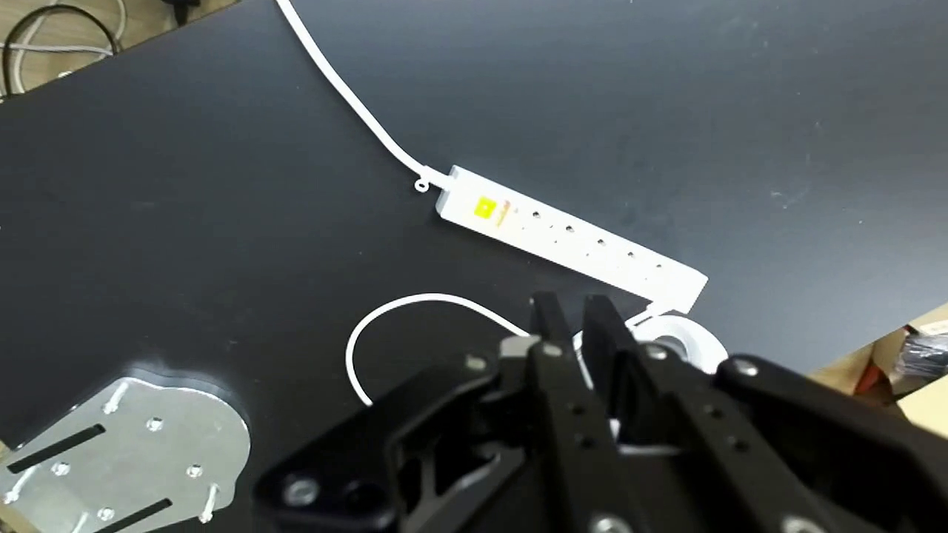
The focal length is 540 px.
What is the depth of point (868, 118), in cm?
64.7
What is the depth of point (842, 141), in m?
0.65
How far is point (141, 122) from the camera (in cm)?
47.2
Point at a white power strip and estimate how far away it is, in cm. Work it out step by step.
Pixel: (478, 204)
Edges: (562, 265), (581, 219)
Size in pixels = sqrt((581 - 562)^2 + (265 - 219)^2) = 50 px
True size: about 5.3 cm
Distance from the camera = focal length * true size / size in pixels = 540 * 5.3 / 50 = 57.2 cm
